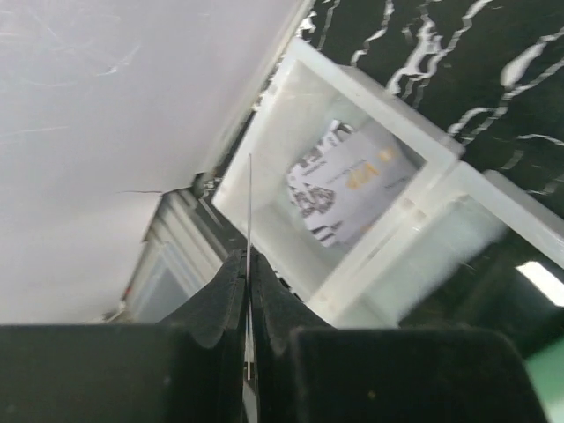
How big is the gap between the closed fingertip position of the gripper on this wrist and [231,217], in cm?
16.9

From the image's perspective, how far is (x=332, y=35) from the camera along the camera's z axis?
0.30 m

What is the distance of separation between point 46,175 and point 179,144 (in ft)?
0.43

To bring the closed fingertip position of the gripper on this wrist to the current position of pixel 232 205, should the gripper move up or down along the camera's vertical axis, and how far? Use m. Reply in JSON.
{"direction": "up", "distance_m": 0.024}

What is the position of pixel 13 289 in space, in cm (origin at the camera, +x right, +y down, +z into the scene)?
(-29.9, 8.7, 40.0)

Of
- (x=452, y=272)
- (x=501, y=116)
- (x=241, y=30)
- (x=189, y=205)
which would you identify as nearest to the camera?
(x=501, y=116)

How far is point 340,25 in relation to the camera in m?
0.29

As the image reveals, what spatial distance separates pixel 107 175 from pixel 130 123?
0.214 ft

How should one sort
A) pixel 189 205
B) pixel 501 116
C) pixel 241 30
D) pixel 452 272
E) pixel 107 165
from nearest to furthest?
pixel 501 116
pixel 452 272
pixel 241 30
pixel 107 165
pixel 189 205

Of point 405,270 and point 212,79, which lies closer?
point 405,270

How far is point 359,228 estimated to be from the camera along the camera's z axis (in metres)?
0.31

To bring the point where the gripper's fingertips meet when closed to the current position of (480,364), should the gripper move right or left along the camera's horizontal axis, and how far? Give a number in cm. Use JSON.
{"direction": "right", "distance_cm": 3.0}

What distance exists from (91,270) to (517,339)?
46.2 cm

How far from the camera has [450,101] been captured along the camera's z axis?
0.26 m

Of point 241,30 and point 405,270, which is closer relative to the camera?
point 405,270

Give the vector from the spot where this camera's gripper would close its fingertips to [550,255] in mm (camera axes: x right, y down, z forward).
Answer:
(134, 1, 31)

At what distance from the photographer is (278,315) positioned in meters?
0.08

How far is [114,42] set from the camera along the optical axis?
25.7 cm

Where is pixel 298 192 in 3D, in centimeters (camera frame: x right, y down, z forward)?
(1.4, -1.7, 33.7)

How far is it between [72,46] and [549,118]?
29.6cm

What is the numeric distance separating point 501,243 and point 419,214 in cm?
8.0

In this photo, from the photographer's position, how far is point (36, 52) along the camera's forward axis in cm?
22.7

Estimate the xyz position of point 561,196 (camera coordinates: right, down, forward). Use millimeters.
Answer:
(163, -9, 234)

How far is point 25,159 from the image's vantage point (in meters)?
0.28

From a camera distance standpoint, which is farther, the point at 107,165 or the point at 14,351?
the point at 107,165

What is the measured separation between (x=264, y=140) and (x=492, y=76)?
150 mm

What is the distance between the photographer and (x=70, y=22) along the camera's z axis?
0.744 ft
